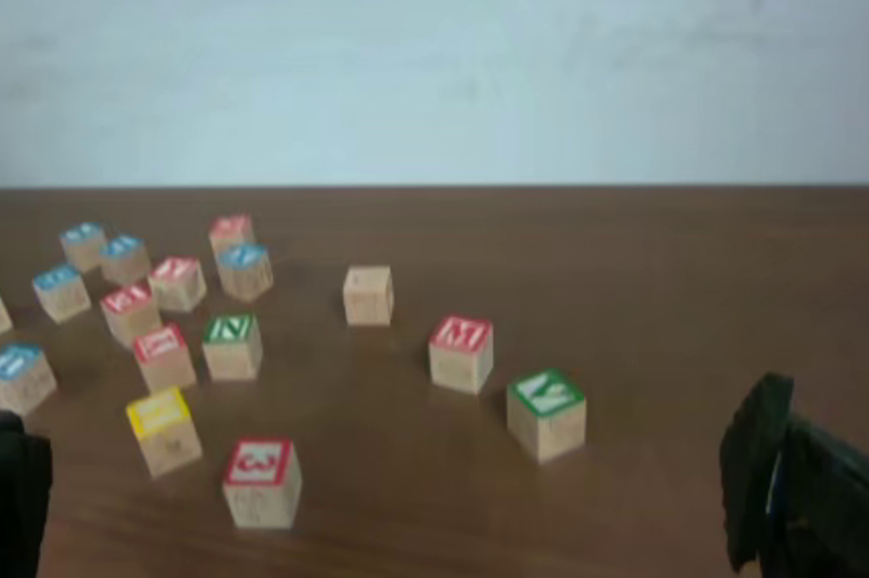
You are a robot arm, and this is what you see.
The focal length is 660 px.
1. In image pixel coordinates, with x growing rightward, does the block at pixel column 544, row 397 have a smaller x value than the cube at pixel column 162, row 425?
No
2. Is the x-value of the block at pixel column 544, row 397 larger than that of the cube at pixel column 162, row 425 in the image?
Yes
